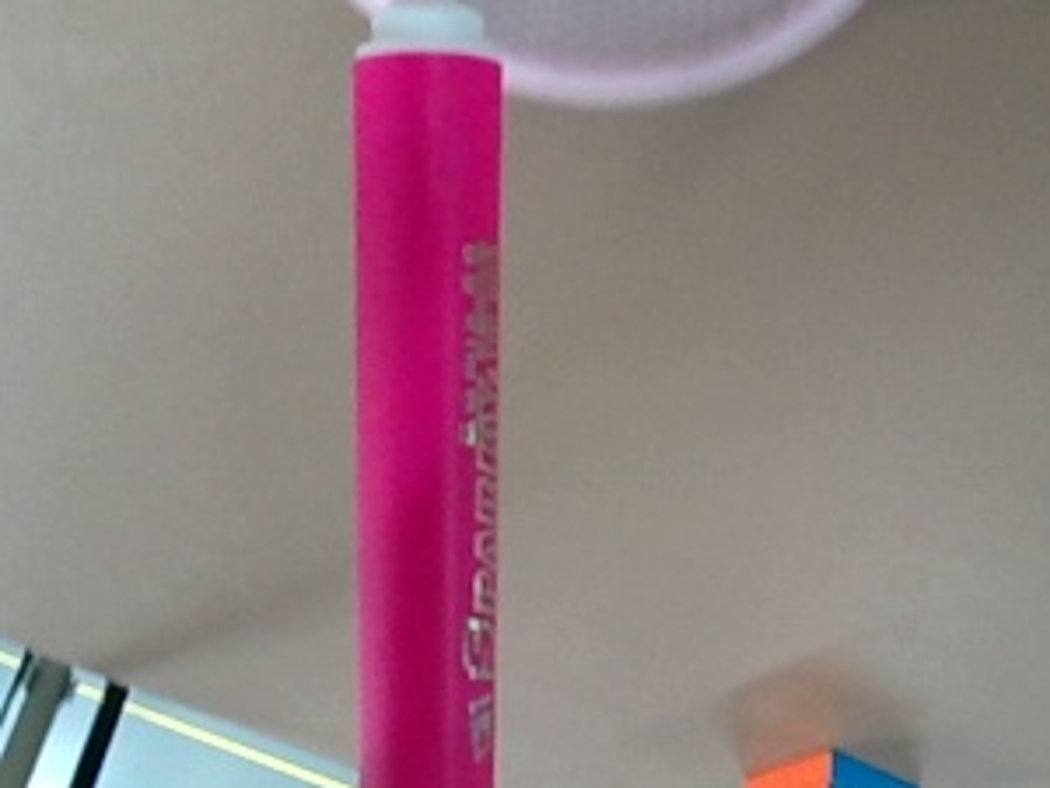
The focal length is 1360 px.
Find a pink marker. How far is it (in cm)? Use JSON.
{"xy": [432, 82], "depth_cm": 13.0}
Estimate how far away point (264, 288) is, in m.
0.41
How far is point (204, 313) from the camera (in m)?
0.42
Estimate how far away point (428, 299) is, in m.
0.13
